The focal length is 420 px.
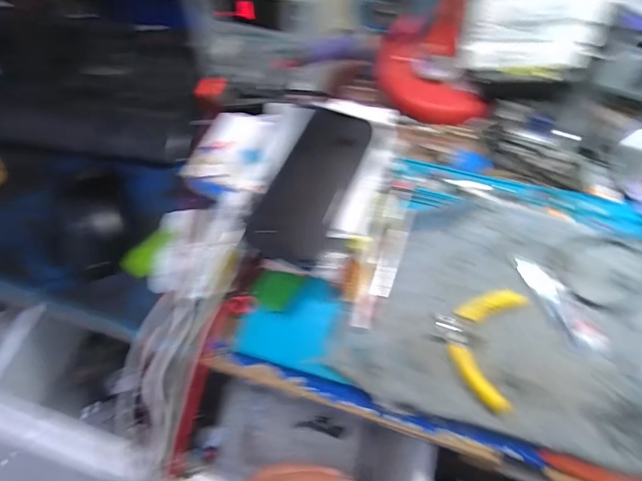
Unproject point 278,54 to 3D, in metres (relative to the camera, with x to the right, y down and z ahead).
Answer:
(-0.044, -0.191, 0.427)

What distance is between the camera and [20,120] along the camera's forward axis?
1.533 ft

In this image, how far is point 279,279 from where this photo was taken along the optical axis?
0.39m

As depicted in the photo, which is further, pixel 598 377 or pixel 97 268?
pixel 97 268

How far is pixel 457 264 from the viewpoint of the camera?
403 mm

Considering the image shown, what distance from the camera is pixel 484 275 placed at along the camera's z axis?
39.6 cm

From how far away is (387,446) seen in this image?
0.47 m

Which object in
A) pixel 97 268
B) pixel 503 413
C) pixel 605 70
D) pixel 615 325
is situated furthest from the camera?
pixel 605 70

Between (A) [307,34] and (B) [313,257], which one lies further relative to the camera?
(A) [307,34]

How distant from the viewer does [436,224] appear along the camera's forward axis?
0.42m

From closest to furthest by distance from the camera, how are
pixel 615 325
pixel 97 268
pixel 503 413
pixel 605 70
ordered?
1. pixel 503 413
2. pixel 615 325
3. pixel 97 268
4. pixel 605 70

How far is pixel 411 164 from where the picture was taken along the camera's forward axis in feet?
1.49

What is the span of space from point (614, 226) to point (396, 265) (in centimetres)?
22.1

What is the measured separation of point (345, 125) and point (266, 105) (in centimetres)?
8.3

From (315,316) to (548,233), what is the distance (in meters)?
0.24

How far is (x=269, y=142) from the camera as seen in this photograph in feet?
1.33

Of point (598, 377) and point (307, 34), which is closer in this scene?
point (598, 377)

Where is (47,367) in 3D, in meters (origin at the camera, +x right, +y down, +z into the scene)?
(-0.292, 0.136, 0.444)

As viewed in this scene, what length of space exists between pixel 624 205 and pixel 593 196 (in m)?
0.03

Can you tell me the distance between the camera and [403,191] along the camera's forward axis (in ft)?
1.40

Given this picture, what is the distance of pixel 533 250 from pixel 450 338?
12.9 centimetres

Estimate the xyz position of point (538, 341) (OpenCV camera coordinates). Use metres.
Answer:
(0.190, 0.088, 0.364)

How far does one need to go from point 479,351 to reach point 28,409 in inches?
17.25
